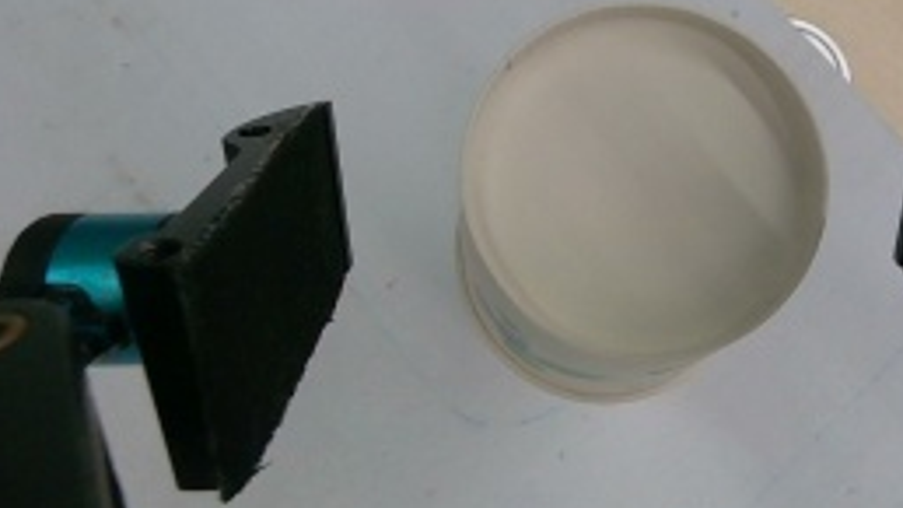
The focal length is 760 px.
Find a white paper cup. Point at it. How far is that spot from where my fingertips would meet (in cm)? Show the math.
Where the fingertips would meet: at (622, 232), depth: about 11.2 cm
White paper cup: at (642, 162), depth: about 11.0 cm
Ahead = object depth - fingertip depth = 11.0 - 11.2 = -0.2 cm
Right of the fingertips: about 0.3 cm
Down from the fingertips: about -1.0 cm
Total distance = sqrt(ahead^2 + right^2 + down^2) = sqrt((-0.2)^2 + 0.3^2 + (-1.0)^2) = 1.1 cm
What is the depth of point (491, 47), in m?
0.306
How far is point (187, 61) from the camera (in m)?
0.301
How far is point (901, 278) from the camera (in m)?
0.289
